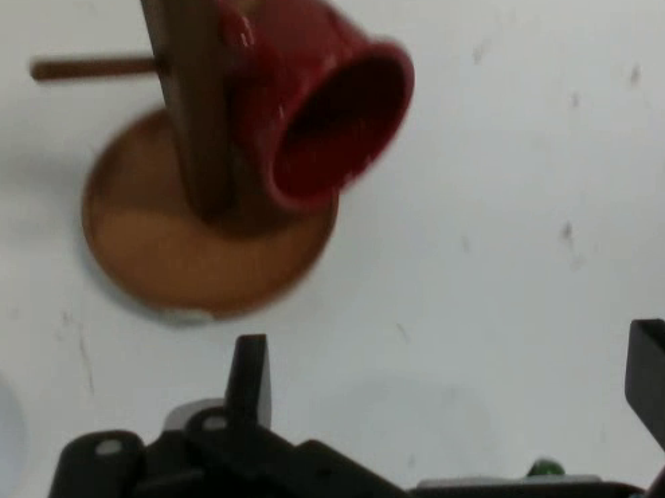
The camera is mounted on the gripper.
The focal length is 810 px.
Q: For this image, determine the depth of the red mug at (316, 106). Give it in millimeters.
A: 461
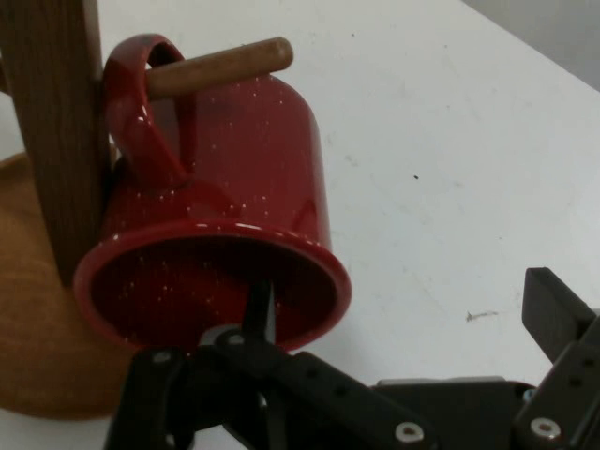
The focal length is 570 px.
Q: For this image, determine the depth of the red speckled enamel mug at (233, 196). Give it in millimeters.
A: 185
